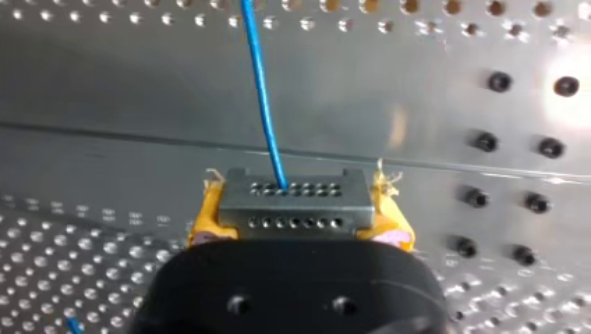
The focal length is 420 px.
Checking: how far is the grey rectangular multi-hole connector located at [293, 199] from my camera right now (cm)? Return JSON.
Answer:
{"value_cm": 11.8}
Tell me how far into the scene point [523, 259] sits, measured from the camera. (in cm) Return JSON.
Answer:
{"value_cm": 22.6}
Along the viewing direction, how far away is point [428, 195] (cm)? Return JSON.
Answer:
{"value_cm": 23.2}
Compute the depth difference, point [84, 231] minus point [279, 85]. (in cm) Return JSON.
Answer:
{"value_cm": 5.9}
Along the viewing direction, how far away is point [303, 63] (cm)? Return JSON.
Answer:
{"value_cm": 22.6}
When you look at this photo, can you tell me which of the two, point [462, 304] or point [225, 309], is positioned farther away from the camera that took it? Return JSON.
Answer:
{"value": "point [462, 304]"}
